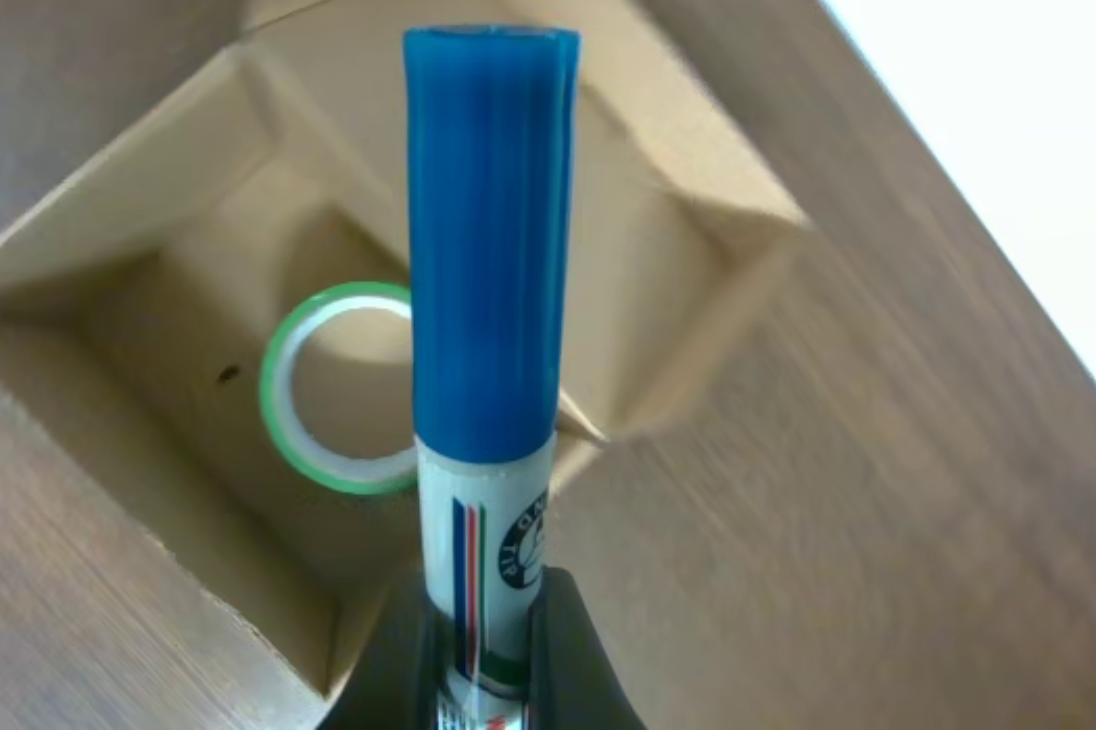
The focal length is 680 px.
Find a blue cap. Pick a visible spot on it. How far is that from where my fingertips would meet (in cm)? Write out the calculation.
Where the fingertips would meet: at (485, 600), depth ≈ 9.5 cm
Blue cap: at (489, 74), depth ≈ 5.6 cm
Forward = object depth − fingertip depth = 5.6 − 9.5 = -3.9 cm
Right of the fingertips ≈ 0.0 cm
Down from the fingertips ≈ -5.8 cm
Straight-line distance = √(forward² + right² + down²) = √((-3.9)² + 0.0² + (-5.8)²) = 7.0 cm
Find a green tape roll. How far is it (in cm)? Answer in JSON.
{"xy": [378, 476], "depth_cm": 31.3}
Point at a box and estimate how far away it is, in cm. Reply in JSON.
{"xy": [113, 309], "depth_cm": 31.5}
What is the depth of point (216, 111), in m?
0.244
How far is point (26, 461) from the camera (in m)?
0.309
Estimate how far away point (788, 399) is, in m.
0.379
